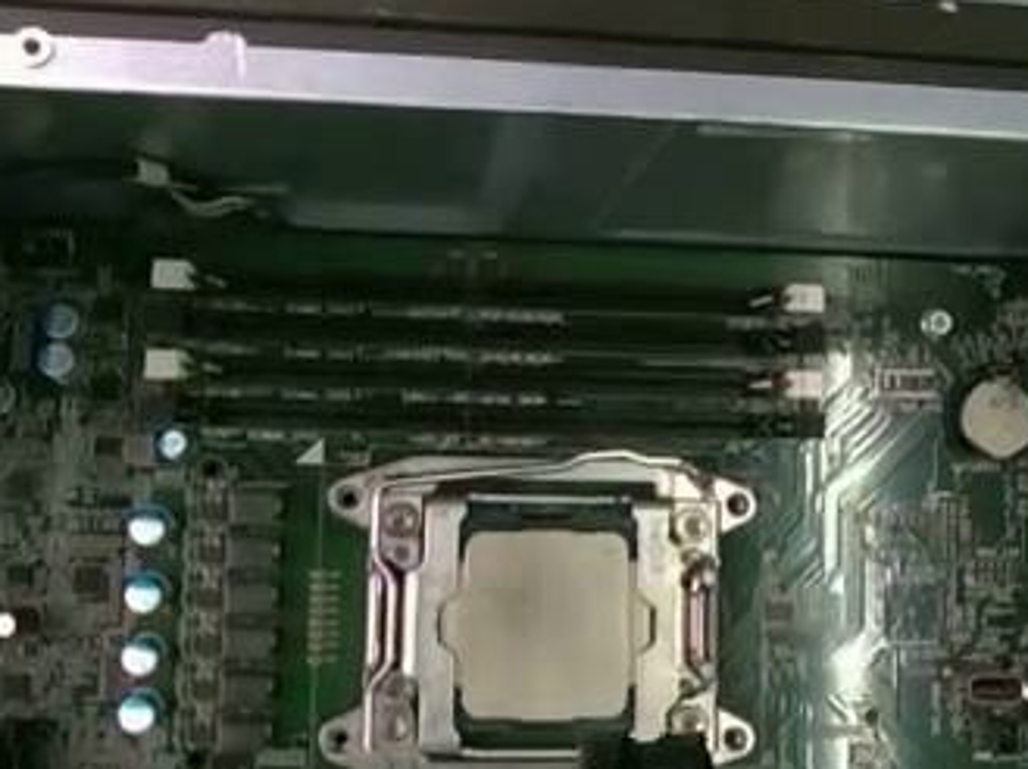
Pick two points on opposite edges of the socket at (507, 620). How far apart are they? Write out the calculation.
Actual span ≈ 8.3 cm
Endpoints: (367, 620), (717, 620)
Span in pixels = 717 - 367 = 350 px
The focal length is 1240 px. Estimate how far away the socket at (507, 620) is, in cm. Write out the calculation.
Distance from the camera = focal length * actual span / span in pixels = 1240 * 8.3 / 350 = 29.4 cm
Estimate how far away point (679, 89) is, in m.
0.160
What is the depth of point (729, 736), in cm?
29.9
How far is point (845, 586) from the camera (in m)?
0.308
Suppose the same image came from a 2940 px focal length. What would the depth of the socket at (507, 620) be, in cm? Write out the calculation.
Distance from the camera = focal length * actual span / span in pixels = 2940 * 8.3 / 350 = 69.7 cm
